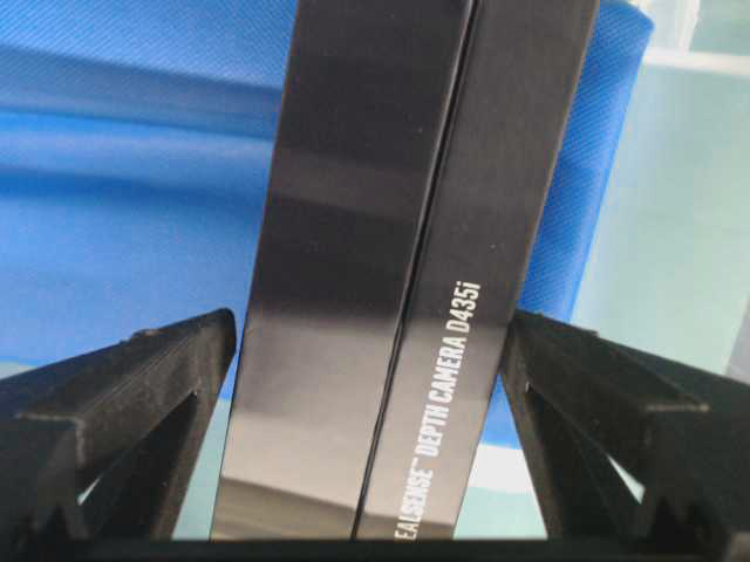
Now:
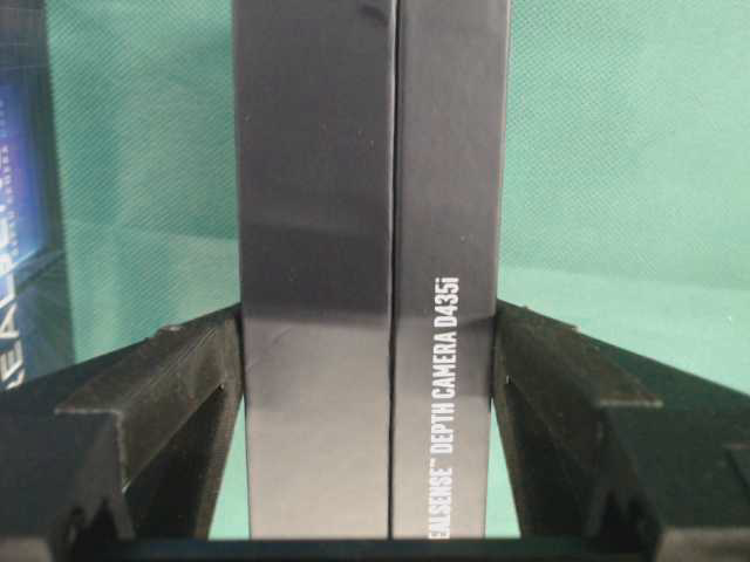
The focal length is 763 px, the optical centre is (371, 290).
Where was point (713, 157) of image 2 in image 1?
out of view
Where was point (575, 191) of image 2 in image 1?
out of view
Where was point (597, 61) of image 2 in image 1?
out of view
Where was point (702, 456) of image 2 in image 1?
on the gripper
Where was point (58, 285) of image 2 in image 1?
out of view
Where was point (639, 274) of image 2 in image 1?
out of view
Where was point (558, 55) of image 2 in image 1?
out of view
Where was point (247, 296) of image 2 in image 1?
moved
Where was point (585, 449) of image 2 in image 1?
on the gripper
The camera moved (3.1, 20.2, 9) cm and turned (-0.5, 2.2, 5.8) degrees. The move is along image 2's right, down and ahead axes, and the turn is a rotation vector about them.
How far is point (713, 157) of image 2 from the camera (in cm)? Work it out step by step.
Same point in image 1: out of view, so can't triangulate
Depth ≈ 23.9 cm
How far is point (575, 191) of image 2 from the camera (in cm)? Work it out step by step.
Same point in image 1: out of view, so can't triangulate
Depth ≈ 24.2 cm
